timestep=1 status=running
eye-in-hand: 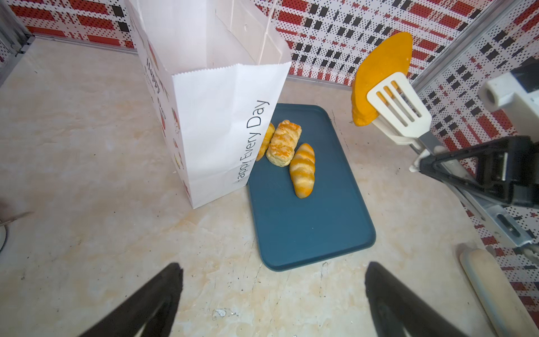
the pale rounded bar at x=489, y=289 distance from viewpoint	0.411 m.
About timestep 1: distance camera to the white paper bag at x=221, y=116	0.194 m.
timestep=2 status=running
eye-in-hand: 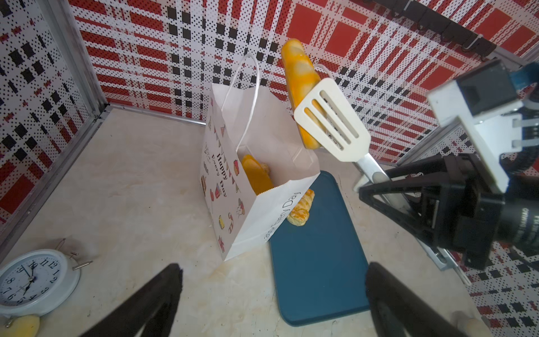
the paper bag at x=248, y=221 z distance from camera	0.276 m.
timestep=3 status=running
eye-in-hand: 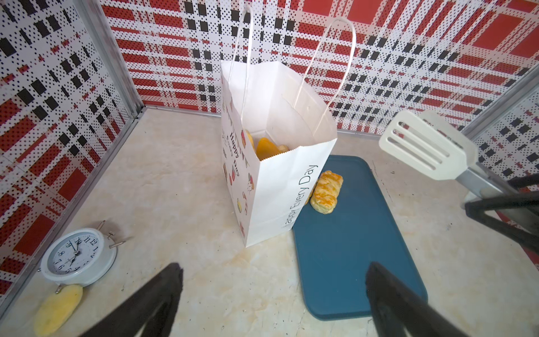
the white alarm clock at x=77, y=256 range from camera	0.323 m.
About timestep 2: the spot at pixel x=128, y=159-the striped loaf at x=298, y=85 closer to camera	The striped loaf at x=298, y=85.
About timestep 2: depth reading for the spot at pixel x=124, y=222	0.403 m.
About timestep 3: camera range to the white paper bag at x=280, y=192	0.279 m.
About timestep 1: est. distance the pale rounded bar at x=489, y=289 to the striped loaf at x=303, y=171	0.471 m.
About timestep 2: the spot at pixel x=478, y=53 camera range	0.512 m.
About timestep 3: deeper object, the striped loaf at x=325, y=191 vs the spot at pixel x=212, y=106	The spot at pixel x=212, y=106.
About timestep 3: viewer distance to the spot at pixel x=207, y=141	0.571 m.
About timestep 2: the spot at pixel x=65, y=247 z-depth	0.350 m.
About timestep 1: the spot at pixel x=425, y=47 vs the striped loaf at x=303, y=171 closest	The striped loaf at x=303, y=171.
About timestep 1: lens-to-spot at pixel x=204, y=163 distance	0.240 m.
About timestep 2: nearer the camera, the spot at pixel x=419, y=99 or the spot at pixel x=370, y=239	The spot at pixel x=370, y=239.
